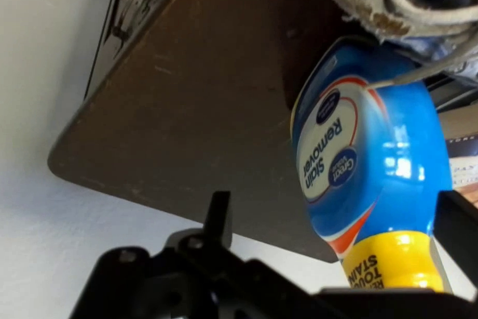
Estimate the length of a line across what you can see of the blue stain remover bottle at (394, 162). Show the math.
Actual size ~ 9.8 cm
Edge pixels: (299, 181), (447, 153)
Size in the image = sqrt((447 - 299)**2 + (181 - 153)**2) = 151 px
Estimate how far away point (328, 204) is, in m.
0.242
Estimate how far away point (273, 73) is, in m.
0.310
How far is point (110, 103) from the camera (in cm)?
31.9
